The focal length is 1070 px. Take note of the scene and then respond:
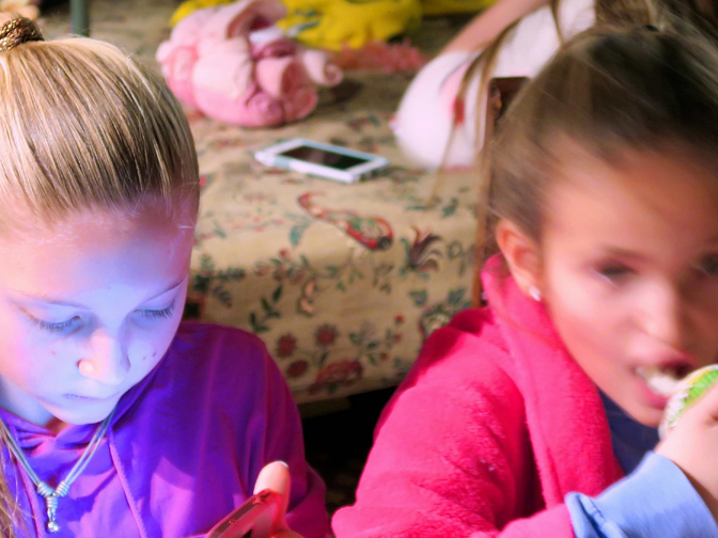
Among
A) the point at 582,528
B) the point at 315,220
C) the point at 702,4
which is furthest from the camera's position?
the point at 315,220

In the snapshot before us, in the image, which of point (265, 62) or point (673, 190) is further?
point (265, 62)

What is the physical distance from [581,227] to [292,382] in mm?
818

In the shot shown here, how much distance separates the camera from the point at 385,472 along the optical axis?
80 centimetres

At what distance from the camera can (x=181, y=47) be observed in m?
1.87

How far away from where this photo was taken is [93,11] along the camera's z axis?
2.57m

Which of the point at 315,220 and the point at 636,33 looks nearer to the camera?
the point at 636,33

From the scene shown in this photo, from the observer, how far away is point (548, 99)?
820mm

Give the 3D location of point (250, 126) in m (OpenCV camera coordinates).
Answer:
(-0.19, -0.25, 1.86)

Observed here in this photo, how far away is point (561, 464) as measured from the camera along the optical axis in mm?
846

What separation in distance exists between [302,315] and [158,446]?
0.61 meters

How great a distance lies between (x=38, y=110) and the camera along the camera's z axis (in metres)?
0.76

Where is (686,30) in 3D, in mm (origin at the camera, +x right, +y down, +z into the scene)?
(321, -234, 1061)

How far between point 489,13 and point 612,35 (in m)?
1.06

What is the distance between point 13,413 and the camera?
872mm

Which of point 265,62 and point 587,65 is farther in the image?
point 265,62

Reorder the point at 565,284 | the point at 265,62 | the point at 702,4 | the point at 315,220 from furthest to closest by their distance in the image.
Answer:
the point at 265,62 > the point at 315,220 > the point at 702,4 > the point at 565,284

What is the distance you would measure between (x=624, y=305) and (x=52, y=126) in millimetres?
423

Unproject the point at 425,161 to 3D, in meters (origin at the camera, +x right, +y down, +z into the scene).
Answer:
(0.11, -0.17, 1.73)

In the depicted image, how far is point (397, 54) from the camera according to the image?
87.2 inches

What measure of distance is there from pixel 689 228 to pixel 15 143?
1.56 ft

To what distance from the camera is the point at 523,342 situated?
2.87 feet

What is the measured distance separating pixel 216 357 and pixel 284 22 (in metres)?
1.36
